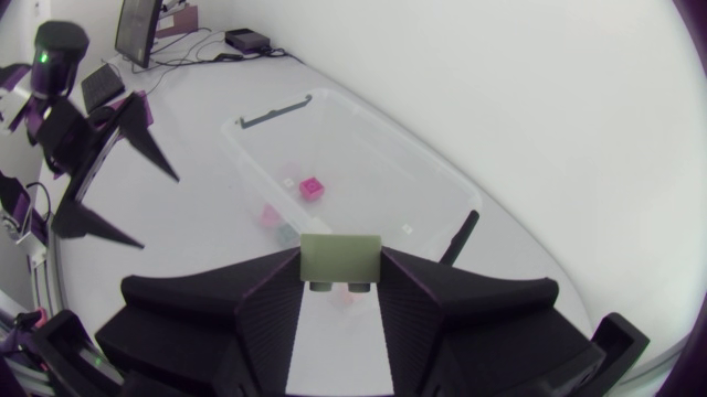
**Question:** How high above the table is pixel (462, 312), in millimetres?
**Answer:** Its height is 309 millimetres.

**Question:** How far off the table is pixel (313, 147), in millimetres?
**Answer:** Its height is 75 millimetres.

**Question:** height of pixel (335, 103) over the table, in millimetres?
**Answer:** It's 165 millimetres up.

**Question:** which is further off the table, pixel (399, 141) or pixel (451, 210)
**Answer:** Pixel (399, 141) is higher.

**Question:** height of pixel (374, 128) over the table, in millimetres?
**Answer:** It's 163 millimetres up.

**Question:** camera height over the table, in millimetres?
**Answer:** It's 349 millimetres up.

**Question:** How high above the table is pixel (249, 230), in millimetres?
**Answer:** Its height is 0 millimetres.

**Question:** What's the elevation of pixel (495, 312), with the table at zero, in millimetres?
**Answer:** It's 309 millimetres up.

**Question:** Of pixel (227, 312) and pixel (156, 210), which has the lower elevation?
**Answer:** It's pixel (156, 210).

